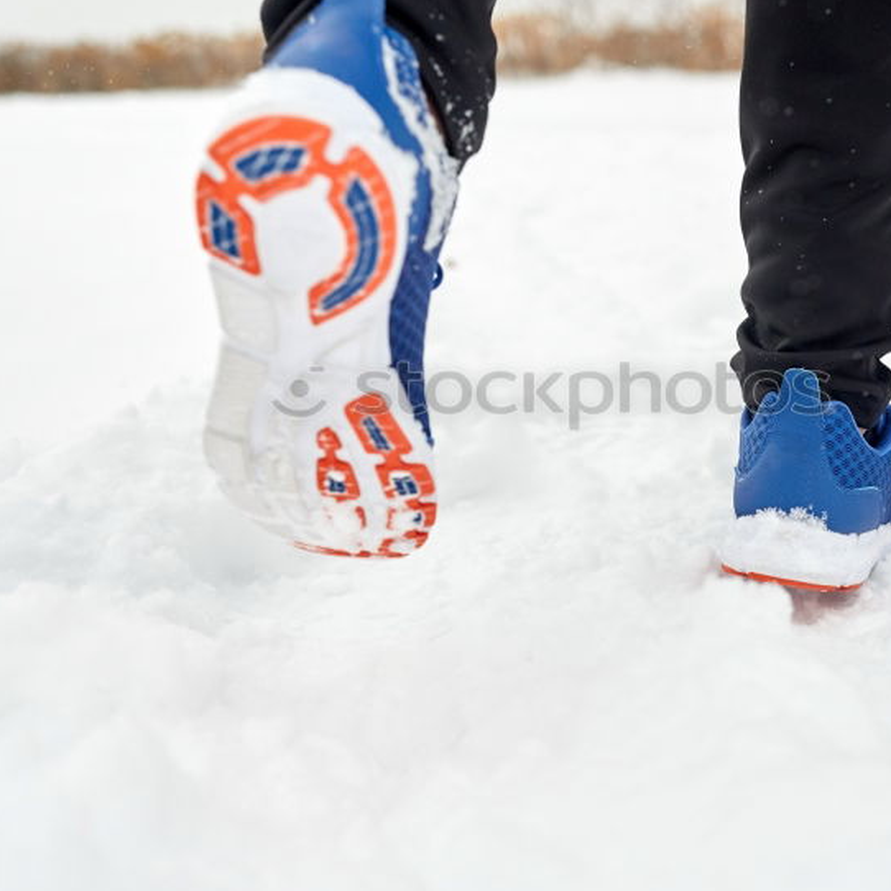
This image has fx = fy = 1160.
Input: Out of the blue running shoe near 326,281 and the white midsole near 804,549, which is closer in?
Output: the blue running shoe
